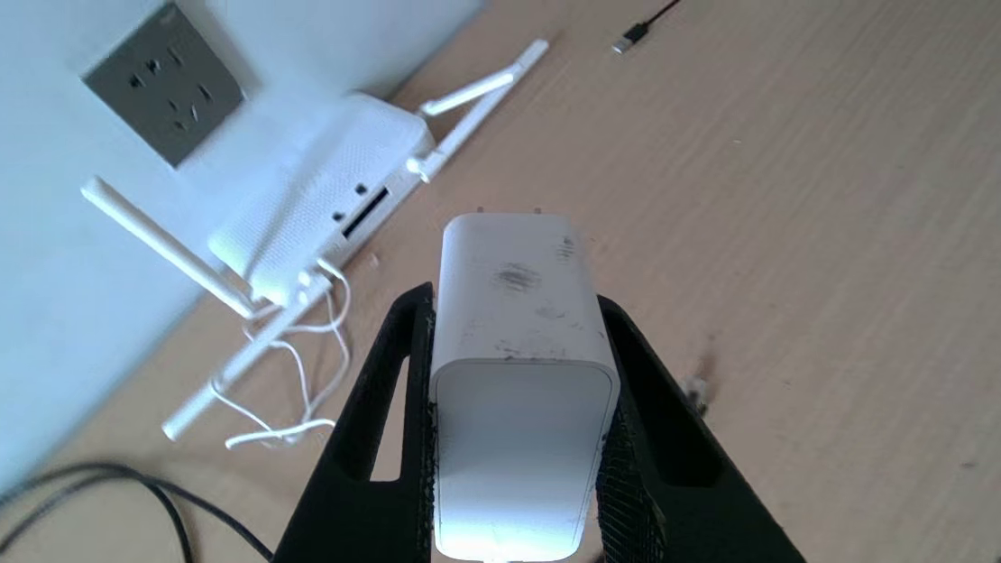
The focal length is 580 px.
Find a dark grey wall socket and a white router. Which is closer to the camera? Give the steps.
Dark grey wall socket: at (166, 82), depth: about 42.7 cm
White router: at (320, 193), depth: about 48.6 cm
Comparison: 42.7 < 48.6
Answer: dark grey wall socket
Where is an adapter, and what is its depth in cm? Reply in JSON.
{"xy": [515, 361], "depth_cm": 8.4}
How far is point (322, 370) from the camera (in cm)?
44.6
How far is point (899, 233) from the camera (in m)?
0.33
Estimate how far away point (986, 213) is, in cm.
32.0
